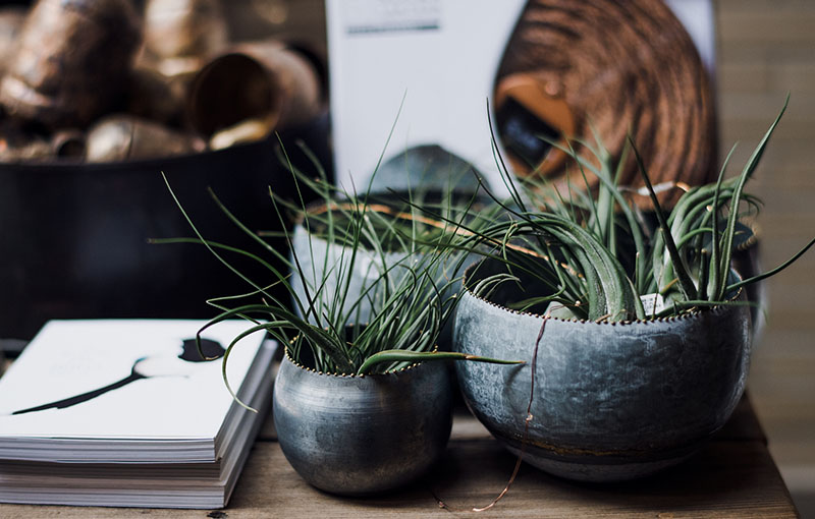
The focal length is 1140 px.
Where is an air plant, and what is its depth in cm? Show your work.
Location: (331, 297)
Opposite edges: (163, 242), (456, 294)
Span in the image = sqrt((456 - 163)^2 + (294 - 242)^2) = 298 px
Real span ≈ 19.7 cm
Depth = focal length * real span / span in the image = 1140 * 19.7 / 298 = 75.4 cm
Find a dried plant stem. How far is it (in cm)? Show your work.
Location: (523, 437)
Opposite edges: (482, 510), (547, 314)
Span in the image = sqrt((547 - 482)^2 + (510 - 314)^2) = 206 px
Real span ≈ 12.2 cm
Depth = focal length * real span / span in the image = 1140 * 12.2 / 206 = 67.5 cm
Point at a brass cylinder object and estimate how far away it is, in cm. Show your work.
Location: (255, 89)
Opposite edges: (188, 99), (319, 78)
Span in the image = sqrt((319 - 188)^2 + (99 - 78)^2) = 133 px
Real span ≈ 12.5 cm
Depth = focal length * real span / span in the image = 1140 * 12.5 / 133 = 107.1 cm
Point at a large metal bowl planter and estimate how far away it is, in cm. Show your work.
Location: (602, 384)
Opposite edges: (457, 373), (741, 392)
Span in the image = sqrt((741 - 457)^2 + (392 - 373)^2) = 285 px
Real span ≈ 16.3 cm
Depth = focal length * real span / span in the image = 1140 * 16.3 / 285 = 65.2 cm
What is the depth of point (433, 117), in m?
1.07
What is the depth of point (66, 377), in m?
0.79
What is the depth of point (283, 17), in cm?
140.2
